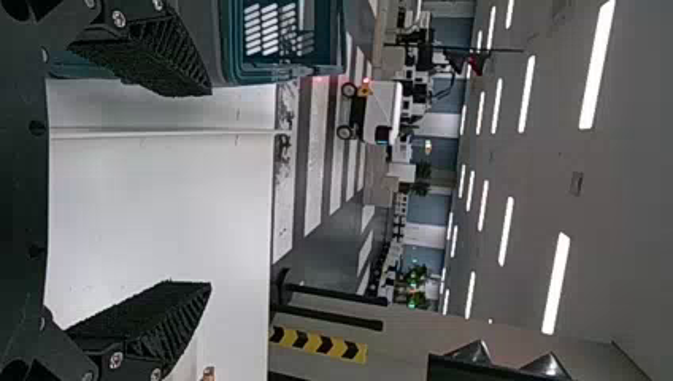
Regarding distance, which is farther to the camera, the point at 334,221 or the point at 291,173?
the point at 334,221

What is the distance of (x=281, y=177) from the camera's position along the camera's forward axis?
8.768 ft

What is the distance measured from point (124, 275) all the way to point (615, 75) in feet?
13.545

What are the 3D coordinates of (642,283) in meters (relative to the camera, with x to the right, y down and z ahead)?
(2.232, 0.692, 2.493)

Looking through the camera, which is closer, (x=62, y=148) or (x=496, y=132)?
(x=62, y=148)

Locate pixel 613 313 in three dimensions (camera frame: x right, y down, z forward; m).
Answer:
(2.246, 1.014, 2.767)

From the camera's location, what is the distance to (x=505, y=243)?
6033 millimetres

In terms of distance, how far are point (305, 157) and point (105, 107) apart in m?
2.876

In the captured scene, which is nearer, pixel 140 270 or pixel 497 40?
pixel 140 270

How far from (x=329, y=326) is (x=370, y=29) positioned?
4.839 meters

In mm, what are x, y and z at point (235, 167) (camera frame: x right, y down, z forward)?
(-159, -34, 542)

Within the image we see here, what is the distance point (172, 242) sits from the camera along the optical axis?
0.417 metres

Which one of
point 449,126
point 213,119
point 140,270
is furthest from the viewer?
point 449,126

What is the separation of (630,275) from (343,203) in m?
3.262

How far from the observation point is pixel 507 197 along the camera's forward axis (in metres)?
6.357

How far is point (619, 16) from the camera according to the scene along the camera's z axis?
10.489 feet

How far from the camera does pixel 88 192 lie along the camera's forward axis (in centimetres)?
30.2

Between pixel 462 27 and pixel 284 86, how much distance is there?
429.97 inches

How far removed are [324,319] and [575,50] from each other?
4.275 meters

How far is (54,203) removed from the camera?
0.276 m

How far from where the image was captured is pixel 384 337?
266.3 cm

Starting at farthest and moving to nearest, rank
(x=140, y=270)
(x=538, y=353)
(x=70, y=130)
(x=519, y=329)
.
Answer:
(x=519, y=329) > (x=538, y=353) > (x=140, y=270) > (x=70, y=130)

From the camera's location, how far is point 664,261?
2303 mm
